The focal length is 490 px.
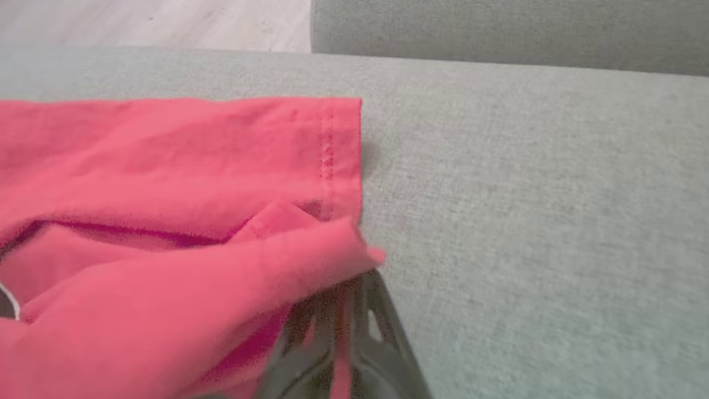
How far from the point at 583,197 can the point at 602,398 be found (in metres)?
0.076

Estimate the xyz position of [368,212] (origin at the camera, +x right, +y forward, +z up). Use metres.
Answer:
(0.006, 0.196, -0.005)

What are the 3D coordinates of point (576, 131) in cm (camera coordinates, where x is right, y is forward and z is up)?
(9.3, 21.0, 2.8)

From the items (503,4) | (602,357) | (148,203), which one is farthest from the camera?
(503,4)

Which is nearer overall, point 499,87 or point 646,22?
point 499,87

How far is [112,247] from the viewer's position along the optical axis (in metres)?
0.158

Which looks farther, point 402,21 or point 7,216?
point 402,21

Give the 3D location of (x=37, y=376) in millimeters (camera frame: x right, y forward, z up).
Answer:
(-86, 124, -48)

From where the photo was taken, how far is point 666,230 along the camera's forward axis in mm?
167

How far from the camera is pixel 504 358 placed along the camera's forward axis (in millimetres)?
147

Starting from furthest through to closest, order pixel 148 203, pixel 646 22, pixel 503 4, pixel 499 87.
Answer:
pixel 503 4 → pixel 646 22 → pixel 499 87 → pixel 148 203

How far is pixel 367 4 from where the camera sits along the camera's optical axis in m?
0.432

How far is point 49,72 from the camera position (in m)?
0.361

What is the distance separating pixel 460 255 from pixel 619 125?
3.75 inches

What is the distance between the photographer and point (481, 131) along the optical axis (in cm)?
22.1

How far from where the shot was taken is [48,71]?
14.24 inches

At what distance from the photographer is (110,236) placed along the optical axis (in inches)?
6.48

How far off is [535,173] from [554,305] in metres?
0.060

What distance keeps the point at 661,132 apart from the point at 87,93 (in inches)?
12.90

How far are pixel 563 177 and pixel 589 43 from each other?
0.731 ft

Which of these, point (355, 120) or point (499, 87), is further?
point (499, 87)

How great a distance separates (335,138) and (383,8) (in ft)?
0.855

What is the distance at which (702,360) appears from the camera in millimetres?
136
